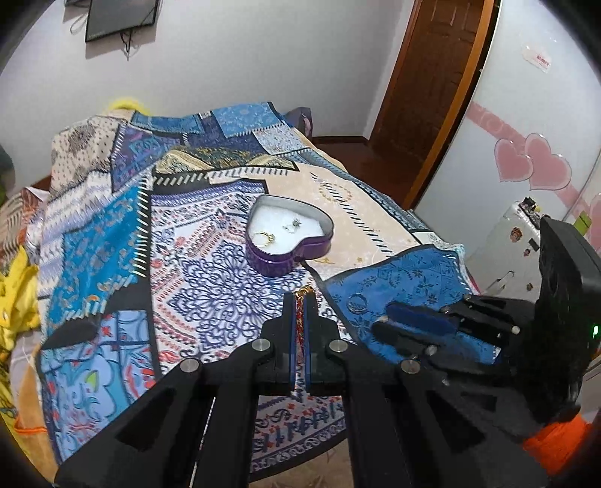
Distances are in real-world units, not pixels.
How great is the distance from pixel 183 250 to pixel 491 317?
29.9 centimetres

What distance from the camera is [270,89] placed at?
4.291 feet

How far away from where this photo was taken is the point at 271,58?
112.6 centimetres

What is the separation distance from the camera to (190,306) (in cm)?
18.8

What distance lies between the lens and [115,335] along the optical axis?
12.6 centimetres

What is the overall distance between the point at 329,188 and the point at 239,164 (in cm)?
15.0

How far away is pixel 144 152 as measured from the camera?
1.175 ft

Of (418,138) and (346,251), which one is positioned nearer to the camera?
(346,251)

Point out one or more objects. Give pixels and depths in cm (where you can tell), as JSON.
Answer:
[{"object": "purple heart-shaped tin", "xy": [289, 238], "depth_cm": 26.0}, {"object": "bed", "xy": [113, 233], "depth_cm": 20.3}, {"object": "silver ring", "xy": [357, 302]}]

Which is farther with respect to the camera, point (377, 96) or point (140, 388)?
point (377, 96)

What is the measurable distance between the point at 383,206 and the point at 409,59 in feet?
6.442

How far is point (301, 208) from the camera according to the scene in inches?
11.34

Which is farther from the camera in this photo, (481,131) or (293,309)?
(481,131)

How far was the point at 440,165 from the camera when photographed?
103.6cm

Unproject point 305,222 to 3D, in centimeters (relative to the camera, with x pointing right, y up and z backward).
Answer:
(0.5, 2.4, -28.2)

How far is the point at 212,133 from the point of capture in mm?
623

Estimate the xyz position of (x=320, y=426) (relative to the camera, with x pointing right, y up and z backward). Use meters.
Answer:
(0.014, -0.132, -0.126)

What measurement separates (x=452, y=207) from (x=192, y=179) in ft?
4.045
